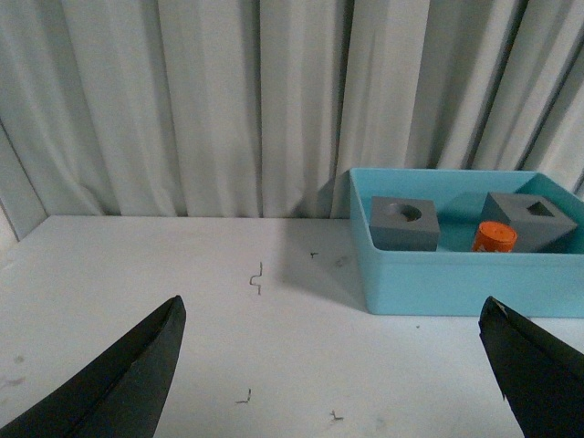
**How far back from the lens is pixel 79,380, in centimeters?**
6.8cm

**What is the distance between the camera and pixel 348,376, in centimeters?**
38.7cm

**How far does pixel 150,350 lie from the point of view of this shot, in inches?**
3.1in

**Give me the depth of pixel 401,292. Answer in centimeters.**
43.3cm

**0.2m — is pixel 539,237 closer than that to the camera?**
No

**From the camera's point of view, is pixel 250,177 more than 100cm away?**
No

